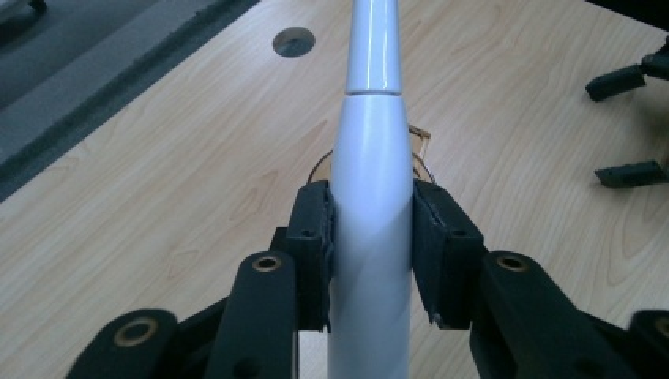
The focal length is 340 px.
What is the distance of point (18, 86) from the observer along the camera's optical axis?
1214mm

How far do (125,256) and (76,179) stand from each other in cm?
10.5

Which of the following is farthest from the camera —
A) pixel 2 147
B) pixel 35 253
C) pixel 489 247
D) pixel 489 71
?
pixel 2 147

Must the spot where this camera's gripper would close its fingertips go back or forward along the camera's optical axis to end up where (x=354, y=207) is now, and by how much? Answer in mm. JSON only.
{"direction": "back", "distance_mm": 22}

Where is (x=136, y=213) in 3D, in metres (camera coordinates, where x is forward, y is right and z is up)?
(0.313, -0.182, -0.022)

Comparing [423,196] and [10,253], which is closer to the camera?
[423,196]

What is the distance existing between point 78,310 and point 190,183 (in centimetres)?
13.6

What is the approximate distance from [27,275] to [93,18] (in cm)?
146.6

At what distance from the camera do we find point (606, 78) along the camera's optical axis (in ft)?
1.022

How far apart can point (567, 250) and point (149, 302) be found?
342 mm

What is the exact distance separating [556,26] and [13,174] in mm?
1463

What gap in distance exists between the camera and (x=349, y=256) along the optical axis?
0.305ft

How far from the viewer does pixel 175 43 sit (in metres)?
1.266

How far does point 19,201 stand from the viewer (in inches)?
12.86

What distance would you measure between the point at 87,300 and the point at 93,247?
46 mm

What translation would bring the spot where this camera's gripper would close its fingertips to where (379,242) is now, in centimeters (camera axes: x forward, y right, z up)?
(-2.2, 0.2, -0.7)

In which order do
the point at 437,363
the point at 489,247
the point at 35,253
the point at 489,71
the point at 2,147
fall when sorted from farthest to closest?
the point at 2,147 → the point at 489,71 → the point at 35,253 → the point at 489,247 → the point at 437,363

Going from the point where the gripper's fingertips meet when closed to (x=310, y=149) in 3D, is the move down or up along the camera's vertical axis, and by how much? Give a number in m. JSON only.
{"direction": "up", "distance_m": 0.046}

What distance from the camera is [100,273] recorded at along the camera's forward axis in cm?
29.1

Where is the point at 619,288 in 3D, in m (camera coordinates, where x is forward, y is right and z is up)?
(0.259, 0.217, -0.075)

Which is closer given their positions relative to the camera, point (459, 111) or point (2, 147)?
point (459, 111)

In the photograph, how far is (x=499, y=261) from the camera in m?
0.072

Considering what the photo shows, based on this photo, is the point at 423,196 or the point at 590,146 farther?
the point at 590,146

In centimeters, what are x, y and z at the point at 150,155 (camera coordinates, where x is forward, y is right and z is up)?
(33.9, -18.3, 3.4)

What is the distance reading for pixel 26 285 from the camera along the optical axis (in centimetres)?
29.1

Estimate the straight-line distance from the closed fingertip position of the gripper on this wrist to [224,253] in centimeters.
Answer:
21.1

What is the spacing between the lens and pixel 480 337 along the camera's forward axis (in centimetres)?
7.2
